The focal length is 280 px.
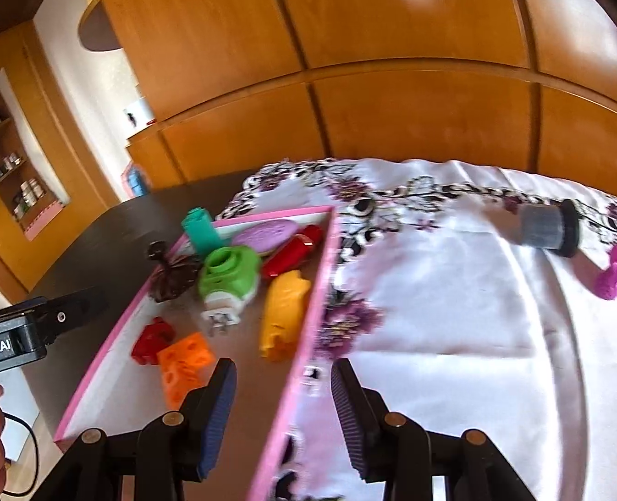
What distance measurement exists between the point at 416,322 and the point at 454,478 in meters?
0.14

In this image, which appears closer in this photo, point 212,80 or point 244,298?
point 244,298

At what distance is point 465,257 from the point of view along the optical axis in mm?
227

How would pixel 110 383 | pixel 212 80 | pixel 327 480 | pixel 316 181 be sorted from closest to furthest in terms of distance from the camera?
pixel 327 480
pixel 110 383
pixel 316 181
pixel 212 80

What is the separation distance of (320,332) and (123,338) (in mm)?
192

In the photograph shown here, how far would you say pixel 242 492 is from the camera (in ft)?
0.37

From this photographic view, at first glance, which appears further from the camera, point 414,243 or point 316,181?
point 316,181

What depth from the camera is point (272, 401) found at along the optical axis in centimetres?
16.2

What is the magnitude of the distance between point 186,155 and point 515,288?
0.68 meters

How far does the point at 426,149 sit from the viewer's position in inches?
17.19

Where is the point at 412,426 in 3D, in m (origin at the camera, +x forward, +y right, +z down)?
(0.067, 0.032, 0.050)

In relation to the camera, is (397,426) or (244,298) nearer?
(397,426)

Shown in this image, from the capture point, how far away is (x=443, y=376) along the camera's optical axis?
0.15m

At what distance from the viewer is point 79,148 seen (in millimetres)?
1296

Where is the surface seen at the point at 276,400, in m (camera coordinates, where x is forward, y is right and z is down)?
(0.162, -0.020, 0.096)

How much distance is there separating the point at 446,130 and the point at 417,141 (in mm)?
57

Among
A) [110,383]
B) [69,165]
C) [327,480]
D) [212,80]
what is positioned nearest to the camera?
[327,480]

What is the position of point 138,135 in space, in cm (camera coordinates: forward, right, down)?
(65.0, -46.7, -34.8)

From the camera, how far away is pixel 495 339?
160 millimetres

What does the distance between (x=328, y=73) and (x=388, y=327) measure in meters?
0.42

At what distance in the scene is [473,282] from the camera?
0.669ft

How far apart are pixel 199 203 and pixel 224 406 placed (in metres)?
0.46

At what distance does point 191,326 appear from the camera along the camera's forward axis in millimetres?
235
